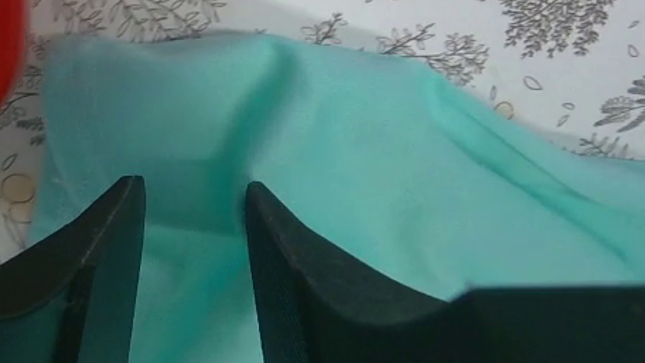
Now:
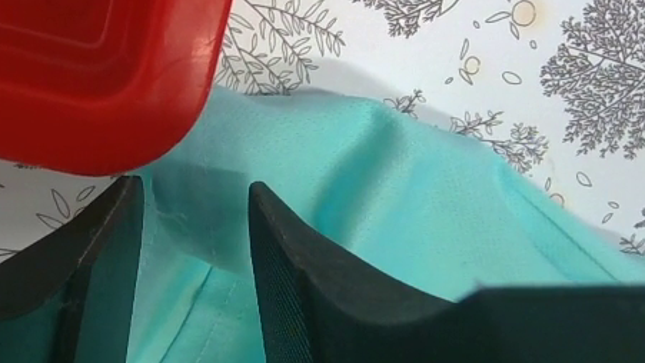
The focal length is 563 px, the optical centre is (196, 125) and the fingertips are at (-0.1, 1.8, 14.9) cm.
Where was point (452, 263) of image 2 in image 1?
[391, 193]
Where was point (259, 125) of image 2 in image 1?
[161, 72]
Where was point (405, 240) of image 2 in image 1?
[333, 175]
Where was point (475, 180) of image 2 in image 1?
[406, 104]
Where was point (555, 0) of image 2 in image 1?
out of view
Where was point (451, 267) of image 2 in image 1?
[389, 198]
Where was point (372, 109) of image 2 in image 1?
[272, 44]
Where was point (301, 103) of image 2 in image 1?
[203, 47]
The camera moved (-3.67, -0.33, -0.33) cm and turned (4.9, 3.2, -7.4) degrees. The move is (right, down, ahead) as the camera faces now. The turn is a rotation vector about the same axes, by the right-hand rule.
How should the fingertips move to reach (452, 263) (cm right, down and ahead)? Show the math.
Same point in image 1: (391, 193)
Lens distortion: small
With the camera's turn undone = (391, 193) rotated by (-4.9, -3.2, 7.4) degrees = (346, 263)
Disparity in x = 346 - 452 = -106 px
Pixels from centre = 346 - 196 = 150 px
Depth = (focal length × move right - pixels from centre × move ahead) / disparity = (563 × (-3.67) - 150 × (-0.33)) / (-106) = (-2066.21 - (-49.5)) / (-106) = -2016.71 / (-106) = 19.0 cm
Right of the camera = (x - centre x) × depth / focal length = (452 - 196) × 19.0 / 563 = 8.6 cm
Down from the camera = (y - centre y) × depth / focal length = (263 - 125) × 19.0 / 563 = 4.7 cm
Offset = (right, down, depth) - fingertips = (8.6, 4.7, 19.0) - (-0.1, 1.8, 14.9) = (8.7, 2.9, 4.1) cm
Between the fingers? no
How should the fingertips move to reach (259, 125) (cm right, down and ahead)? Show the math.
Same point in image 1: (161, 72)
Lens distortion: small
With the camera's turn undone = (161, 72) rotated by (-4.9, -3.2, 7.4) degrees = (134, 114)
Disparity in x = 134 - 259 = -125 px
Pixels from centre = 134 - 196 = -62 px
Depth = (focal length × move right - pixels from centre × move ahead) / disparity = (563 × (-3.67) - (-62) × (-0.33)) / (-125) = (-2066.21 - 20.46) / (-125) = -2086.67 / (-125) = 16.7 cm
Right of the camera = (x - centre x) × depth / focal length = (259 - 196) × 16.7 / 563 = 1.9 cm
Down from the camera = (y - centre y) × depth / focal length = (125 - 125) × 16.7 / 563 = 0.0 cm
Offset = (right, down, depth) - fingertips = (1.9, 0.0, 16.7) - (-0.1, 1.8, 14.9) = (2.0, -1.8, 1.8) cm
Between the fingers? no
